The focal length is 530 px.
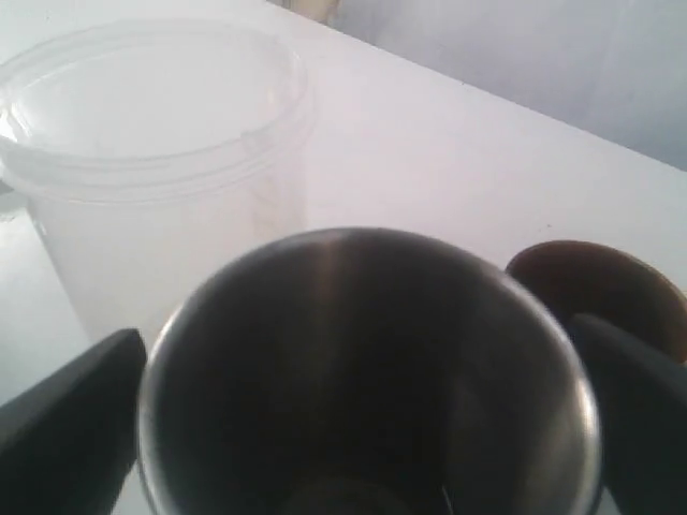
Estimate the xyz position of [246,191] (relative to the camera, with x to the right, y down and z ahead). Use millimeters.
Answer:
(-62, -27, 340)

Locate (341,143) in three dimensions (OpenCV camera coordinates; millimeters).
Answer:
(0, -74, 429)

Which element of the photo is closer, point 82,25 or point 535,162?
point 535,162

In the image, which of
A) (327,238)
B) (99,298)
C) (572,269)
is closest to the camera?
(327,238)

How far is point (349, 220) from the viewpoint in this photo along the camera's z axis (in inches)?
14.15

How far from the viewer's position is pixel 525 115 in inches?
19.72

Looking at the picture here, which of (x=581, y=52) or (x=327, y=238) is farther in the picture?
(x=581, y=52)

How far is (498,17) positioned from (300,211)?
12.48 inches

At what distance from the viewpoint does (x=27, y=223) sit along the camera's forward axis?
13.39 inches

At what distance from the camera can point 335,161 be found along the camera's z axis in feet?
1.340

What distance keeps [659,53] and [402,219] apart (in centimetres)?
29.1

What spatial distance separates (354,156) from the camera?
0.418 m

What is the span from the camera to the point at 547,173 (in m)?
0.433

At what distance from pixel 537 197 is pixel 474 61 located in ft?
0.722

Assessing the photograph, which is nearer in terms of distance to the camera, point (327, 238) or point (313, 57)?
point (327, 238)

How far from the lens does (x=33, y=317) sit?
282 mm

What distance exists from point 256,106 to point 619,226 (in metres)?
0.292

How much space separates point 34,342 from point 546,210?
0.337m

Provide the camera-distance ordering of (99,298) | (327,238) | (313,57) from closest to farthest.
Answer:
1. (327,238)
2. (99,298)
3. (313,57)

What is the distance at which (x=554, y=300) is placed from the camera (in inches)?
8.88

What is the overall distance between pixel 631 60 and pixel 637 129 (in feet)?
0.216

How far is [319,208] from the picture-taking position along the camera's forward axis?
0.364 meters

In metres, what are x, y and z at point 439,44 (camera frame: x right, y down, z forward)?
(0.105, -0.204, 0.572)
